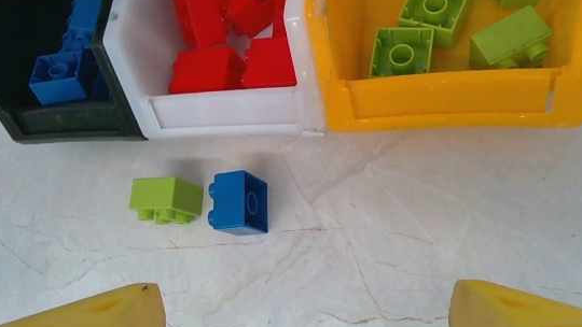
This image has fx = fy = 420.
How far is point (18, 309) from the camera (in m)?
0.300
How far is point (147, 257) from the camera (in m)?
0.276
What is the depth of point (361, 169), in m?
0.245
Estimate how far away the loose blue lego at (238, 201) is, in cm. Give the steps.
Actual size ~ 3.4 cm
Edge pixels: (238, 171), (238, 232)
Size in pixels = 232 - 171 = 61 px
Depth = focal length * actual size / size in pixels = 420 * 3.4 / 61 = 23.4 cm
